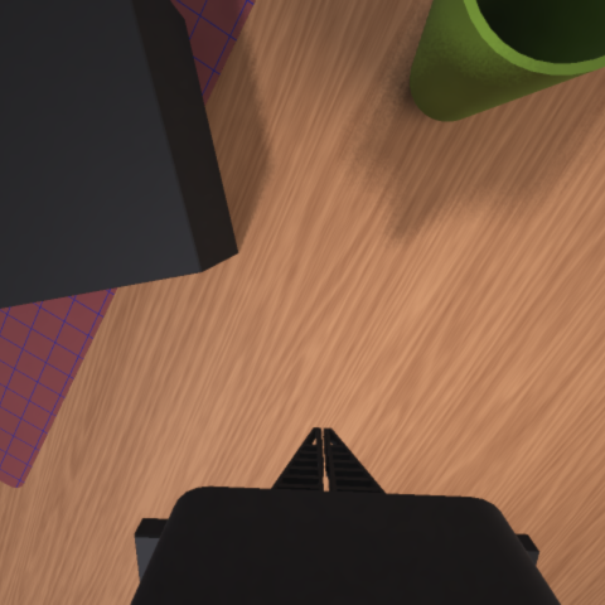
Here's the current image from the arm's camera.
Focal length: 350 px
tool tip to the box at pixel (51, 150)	18 cm
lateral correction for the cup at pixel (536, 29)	Right
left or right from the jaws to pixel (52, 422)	Left
